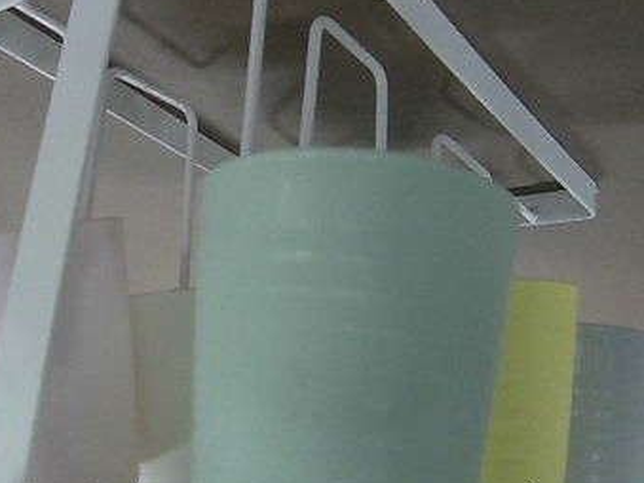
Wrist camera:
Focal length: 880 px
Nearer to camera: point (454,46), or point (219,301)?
point (219,301)

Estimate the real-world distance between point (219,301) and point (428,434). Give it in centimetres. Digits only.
4.9

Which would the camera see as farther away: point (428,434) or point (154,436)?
point (154,436)

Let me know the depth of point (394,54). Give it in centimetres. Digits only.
29.8

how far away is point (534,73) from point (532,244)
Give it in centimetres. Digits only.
17.4

